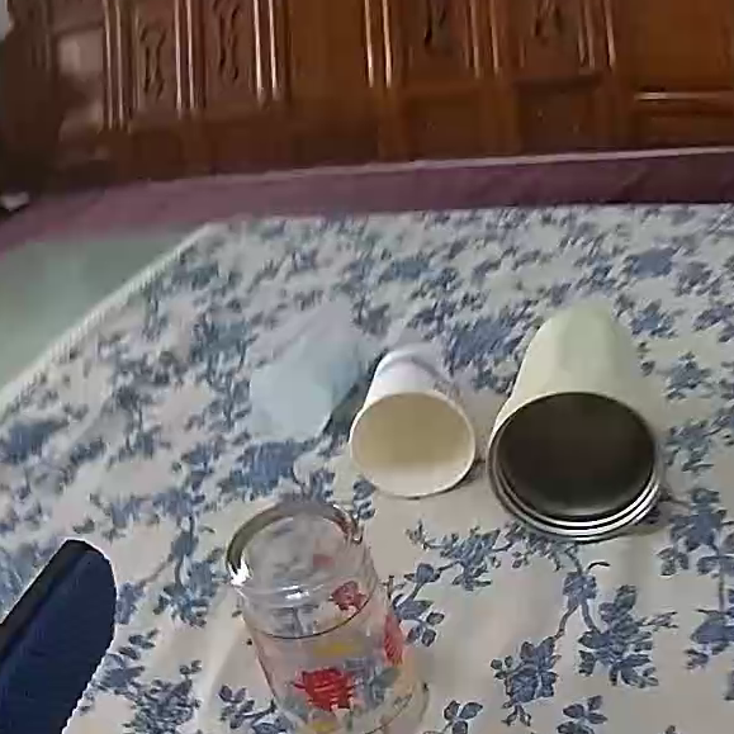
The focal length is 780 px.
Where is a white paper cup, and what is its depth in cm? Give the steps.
Pixel: (410, 437)
Edges: (349, 450), (460, 402)
Apparent size = sqrt((460 - 349)**2 + (450 - 402)**2) = 121 px
Physical size ~ 7.0 cm
Depth = focal length * physical size / apparent size = 780 * 7.0 / 121 = 45.1 cm
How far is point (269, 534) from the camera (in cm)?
29.4
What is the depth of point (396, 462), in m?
0.455
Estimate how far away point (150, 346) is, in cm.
69.4
